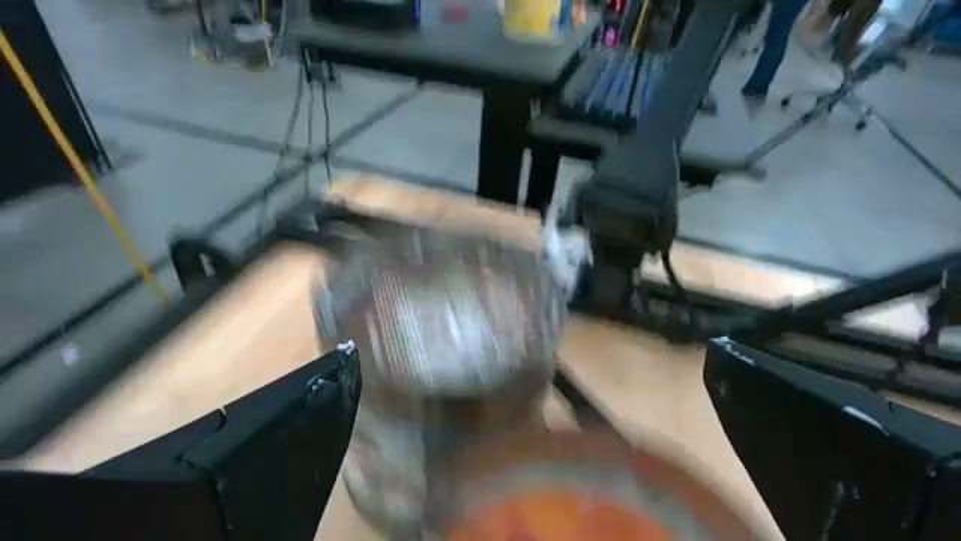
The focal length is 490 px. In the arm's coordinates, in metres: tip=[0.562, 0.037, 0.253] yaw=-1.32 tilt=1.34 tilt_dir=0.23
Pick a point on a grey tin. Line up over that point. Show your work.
Grey tin: pixel (436, 325)
Going straight down, the gripper lands: below the picture
Gap right in the picture ≈ -0.022 m
Gap up in the picture ≈ 0.026 m
Picture right, in the arm's axes = (cos(yaw), sin(yaw)) = (cos(-1.32), sin(-1.32)) = (0.248, -0.969)
Picture up, in the arm's axes = (-sin(yaw), cos(yaw)) = (0.969, 0.248)
Move = gap right * picture right + gap up * picture up = -0.022 * (0.248, -0.969) + 0.026 * (0.969, 0.248) = (0.020, 0.028) m
Target = tip + move = (0.562, 0.037) + (0.020, 0.028) = (0.582, 0.065) m
Length of the move = sqrt(0.020^2 + 0.028^2) = 0.034 m
Lined up before moving (within 0.02 m)? 0.034 >= 0.02, so no
